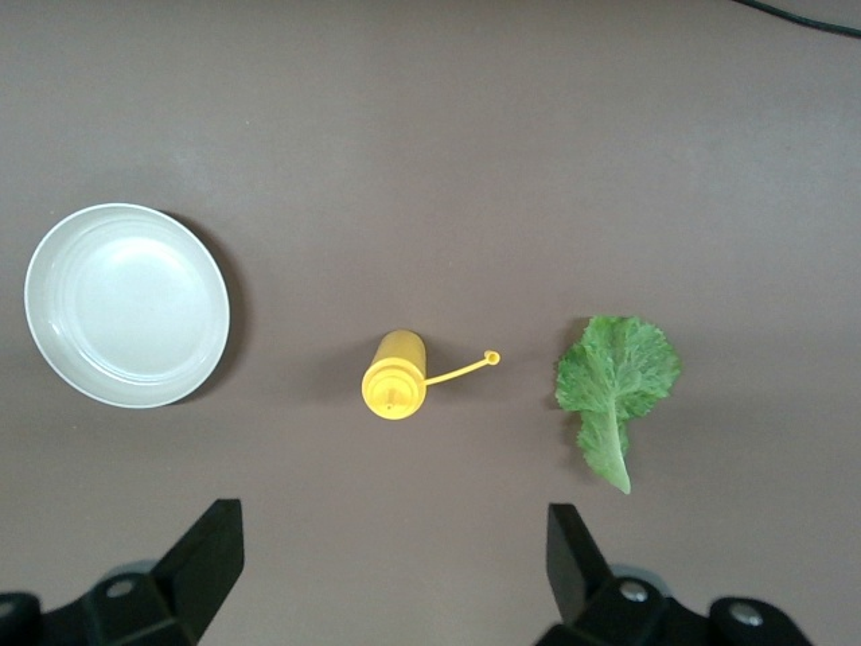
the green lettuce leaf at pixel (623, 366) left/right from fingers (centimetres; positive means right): 19.8
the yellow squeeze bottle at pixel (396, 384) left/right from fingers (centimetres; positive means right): -1.4
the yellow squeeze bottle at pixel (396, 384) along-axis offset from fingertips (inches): 8.3
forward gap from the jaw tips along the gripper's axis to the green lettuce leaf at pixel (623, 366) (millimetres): 338
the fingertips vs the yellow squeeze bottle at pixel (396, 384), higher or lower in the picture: lower
